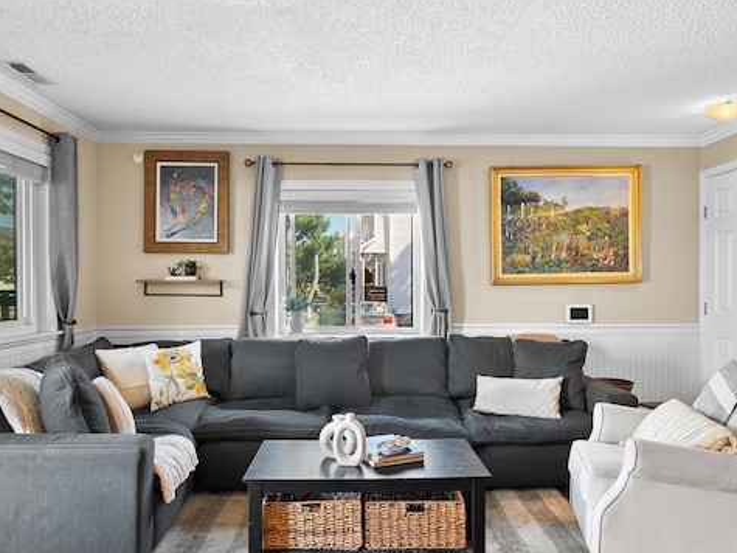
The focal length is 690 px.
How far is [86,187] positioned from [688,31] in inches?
165

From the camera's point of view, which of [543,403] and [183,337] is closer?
[543,403]

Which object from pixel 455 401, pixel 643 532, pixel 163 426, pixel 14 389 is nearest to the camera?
pixel 643 532

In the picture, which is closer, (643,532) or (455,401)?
(643,532)

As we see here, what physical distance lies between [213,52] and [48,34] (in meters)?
0.76

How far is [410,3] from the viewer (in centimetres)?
291

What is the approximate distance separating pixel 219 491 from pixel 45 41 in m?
2.60

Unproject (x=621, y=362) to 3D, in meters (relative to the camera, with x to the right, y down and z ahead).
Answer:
(2.05, 0.70, 5.57)

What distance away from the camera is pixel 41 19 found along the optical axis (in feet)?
10.1

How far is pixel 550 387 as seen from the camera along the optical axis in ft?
14.2

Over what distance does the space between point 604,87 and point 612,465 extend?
2.30m

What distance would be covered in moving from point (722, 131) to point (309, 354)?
3524mm

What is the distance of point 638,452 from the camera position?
267cm

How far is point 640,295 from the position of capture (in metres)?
5.57

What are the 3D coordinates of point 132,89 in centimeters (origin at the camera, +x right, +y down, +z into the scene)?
(-143, -113, 420)

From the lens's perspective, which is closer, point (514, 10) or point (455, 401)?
point (514, 10)

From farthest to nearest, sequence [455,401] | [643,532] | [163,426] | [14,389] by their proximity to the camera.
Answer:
[455,401] > [163,426] > [14,389] > [643,532]

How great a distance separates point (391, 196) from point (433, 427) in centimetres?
217

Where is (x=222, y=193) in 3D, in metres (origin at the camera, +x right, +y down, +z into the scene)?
(-1.15, -0.65, 5.44)

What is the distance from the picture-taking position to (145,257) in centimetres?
549

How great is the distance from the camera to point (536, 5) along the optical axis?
2.93 m

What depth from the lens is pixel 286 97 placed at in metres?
4.37

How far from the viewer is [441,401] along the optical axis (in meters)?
4.63
